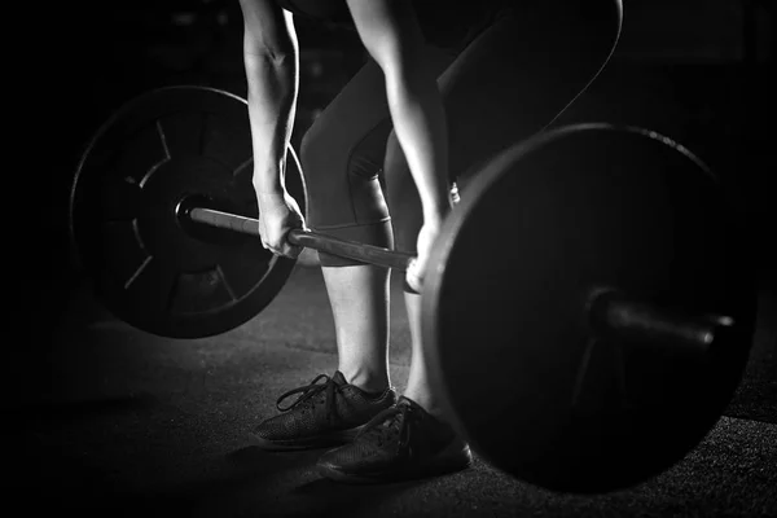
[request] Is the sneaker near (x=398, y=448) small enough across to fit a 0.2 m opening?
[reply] yes
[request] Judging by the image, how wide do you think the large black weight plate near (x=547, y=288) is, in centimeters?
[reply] Just about 45.0 cm.
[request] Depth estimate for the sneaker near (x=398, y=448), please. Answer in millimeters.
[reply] That's 1975 mm.
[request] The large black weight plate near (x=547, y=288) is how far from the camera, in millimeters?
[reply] Close to 1722 mm.
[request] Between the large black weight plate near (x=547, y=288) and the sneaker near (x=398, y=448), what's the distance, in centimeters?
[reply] That's roughly 38.7 cm.
